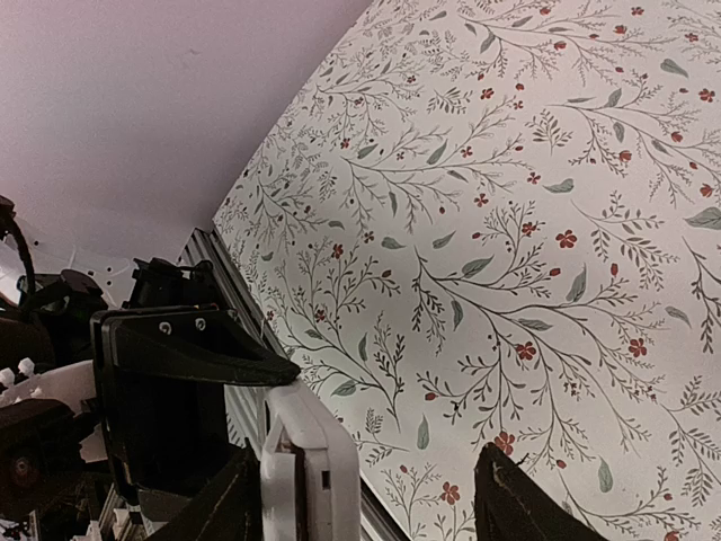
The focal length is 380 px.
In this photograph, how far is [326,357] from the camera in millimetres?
405

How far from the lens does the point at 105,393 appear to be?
0.478 ft

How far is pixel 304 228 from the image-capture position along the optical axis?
1.648 feet

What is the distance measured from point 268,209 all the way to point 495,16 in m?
0.433

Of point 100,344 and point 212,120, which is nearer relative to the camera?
point 100,344

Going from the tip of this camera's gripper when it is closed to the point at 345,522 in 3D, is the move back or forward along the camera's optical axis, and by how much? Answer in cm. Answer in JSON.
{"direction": "back", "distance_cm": 1.7}

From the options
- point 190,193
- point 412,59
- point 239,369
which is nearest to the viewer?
point 239,369

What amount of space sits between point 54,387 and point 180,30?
644 mm

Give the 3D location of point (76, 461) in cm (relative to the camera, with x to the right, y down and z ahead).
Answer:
(-11.5, 7.7, 11.1)

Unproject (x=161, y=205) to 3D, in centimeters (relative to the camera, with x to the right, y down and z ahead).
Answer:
(-39.5, -12.3, 68.2)

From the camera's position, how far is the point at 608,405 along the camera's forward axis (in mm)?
222

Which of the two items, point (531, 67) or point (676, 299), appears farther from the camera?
point (531, 67)

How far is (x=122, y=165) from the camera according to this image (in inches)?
23.51

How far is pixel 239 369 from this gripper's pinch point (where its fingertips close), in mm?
63

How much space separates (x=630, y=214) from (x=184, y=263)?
0.755 meters

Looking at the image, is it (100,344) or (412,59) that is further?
(412,59)

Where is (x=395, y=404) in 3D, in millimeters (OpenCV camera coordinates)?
(31, 123, 334)

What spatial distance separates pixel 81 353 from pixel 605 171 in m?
0.411

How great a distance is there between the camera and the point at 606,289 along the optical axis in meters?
0.250

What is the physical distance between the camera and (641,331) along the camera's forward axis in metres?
0.223

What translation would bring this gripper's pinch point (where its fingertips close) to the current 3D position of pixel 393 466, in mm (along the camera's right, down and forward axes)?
(27, 124, 219)

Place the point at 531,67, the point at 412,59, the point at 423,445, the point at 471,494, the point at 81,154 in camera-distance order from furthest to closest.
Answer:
the point at 81,154 → the point at 412,59 → the point at 531,67 → the point at 423,445 → the point at 471,494

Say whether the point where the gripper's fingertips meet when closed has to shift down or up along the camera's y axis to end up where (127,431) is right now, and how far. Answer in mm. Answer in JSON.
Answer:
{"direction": "down", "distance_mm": 22}

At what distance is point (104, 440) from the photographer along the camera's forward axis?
0.488ft

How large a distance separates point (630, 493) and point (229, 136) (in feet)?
2.568

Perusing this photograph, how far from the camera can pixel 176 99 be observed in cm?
59.4

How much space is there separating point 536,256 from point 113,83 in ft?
2.249
